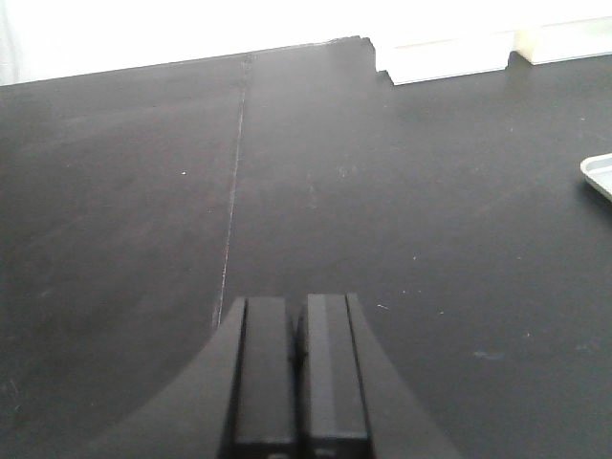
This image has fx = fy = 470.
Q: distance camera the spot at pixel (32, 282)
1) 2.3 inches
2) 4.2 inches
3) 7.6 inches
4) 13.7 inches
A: 4
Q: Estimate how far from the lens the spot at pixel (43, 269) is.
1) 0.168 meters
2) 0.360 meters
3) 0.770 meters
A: 2
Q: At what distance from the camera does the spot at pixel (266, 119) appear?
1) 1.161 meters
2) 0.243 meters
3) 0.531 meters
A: 3
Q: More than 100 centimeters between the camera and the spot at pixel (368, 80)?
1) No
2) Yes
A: 1
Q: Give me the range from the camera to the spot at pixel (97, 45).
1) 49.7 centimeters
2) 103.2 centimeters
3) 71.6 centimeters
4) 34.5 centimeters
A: 3
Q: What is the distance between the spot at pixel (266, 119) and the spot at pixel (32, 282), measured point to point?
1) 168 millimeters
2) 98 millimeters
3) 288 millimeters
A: 3
